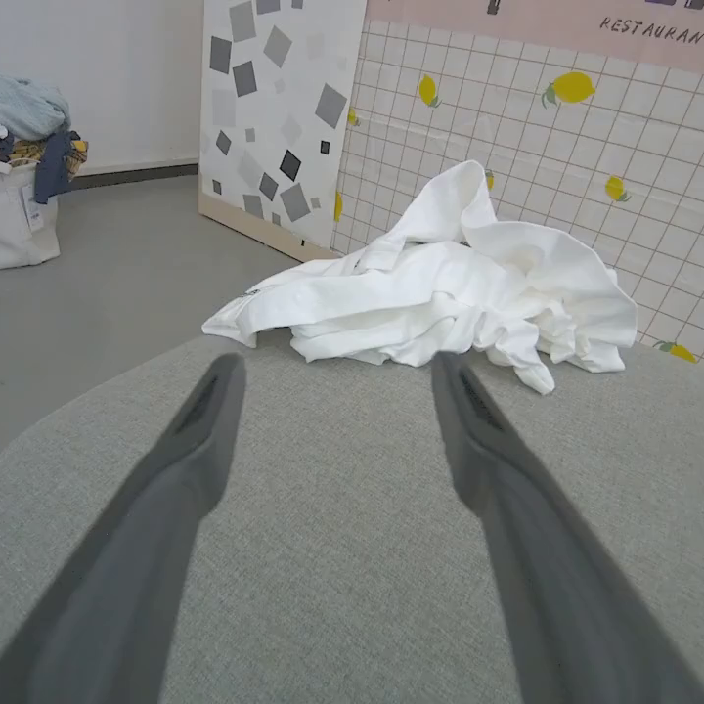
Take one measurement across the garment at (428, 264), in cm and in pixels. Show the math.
Real size ~ 14.9 cm
Opposite edges: (414, 366), (441, 174)
Apparent size = sqrt((441 - 414)**2 + (366 - 174)**2) = 194 px
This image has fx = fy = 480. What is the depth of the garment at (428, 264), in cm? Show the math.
Distance = focal length * real size / apparent size = 480 * 14.9 / 194 = 36.9 cm
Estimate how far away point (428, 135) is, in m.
1.028
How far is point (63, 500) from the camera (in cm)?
26.3
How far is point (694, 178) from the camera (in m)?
0.770
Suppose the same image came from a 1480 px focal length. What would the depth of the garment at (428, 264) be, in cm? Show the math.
Distance = focal length * real size / apparent size = 1480 * 14.9 / 194 = 113.7 cm
